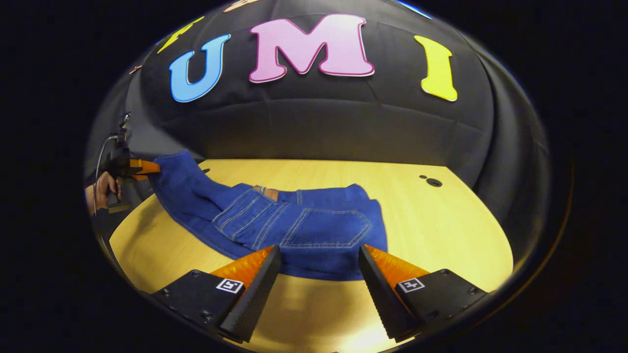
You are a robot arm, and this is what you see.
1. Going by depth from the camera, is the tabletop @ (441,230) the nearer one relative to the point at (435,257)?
no
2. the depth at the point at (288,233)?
around 9.3 inches
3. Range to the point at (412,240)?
around 8.9 inches
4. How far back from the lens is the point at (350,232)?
around 8.9 inches
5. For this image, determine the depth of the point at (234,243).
around 9.5 inches
